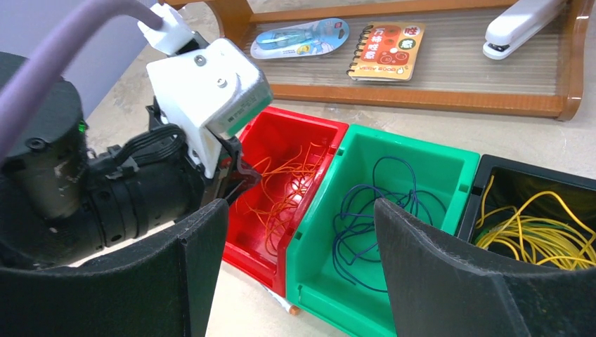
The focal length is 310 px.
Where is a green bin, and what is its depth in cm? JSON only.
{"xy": [353, 307], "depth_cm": 27.5}
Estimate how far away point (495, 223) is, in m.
0.28
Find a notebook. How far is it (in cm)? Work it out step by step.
Position in the image: (390, 40)
Opposite edges: (355, 50), (416, 52)
Apparent span = √((416 - 355)² + (52 - 50)²) = 61 px
Physical span ≈ 8.1 cm
Distance from the camera = focal length · physical span / apparent span = 310 · 8.1 / 61 = 41.2 cm
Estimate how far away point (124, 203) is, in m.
0.18
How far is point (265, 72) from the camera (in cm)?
50.9
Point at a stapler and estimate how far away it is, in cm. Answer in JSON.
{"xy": [528, 15], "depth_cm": 32.4}
